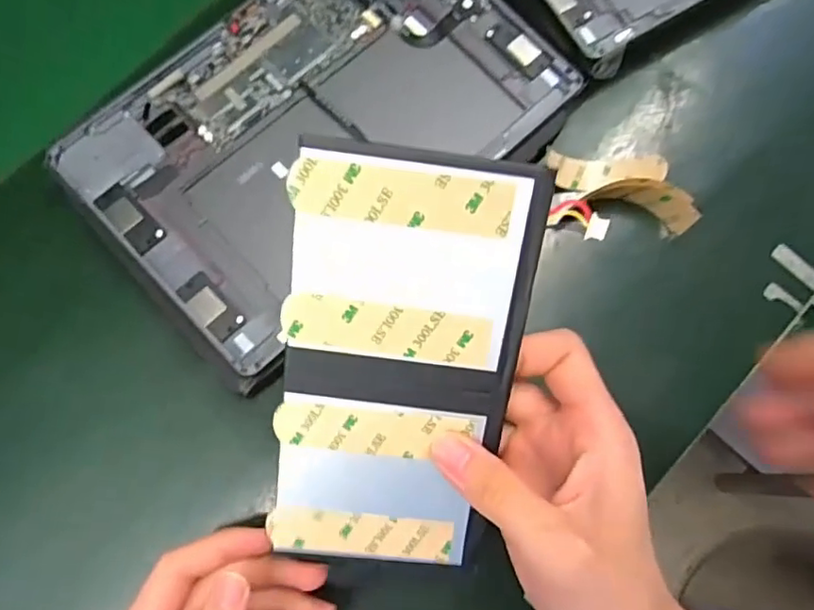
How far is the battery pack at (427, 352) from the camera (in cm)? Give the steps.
Edges: (427, 151), (381, 561)
True span ≈ 16.2 cm
Span in pixels = √((427 − 381)² + (561 − 151)²) = 413 px
Focal length ≈ 600 px
Depth = focal length × true span ÷ span in pixels = 600 × 16.2 ÷ 413 = 23.5 cm
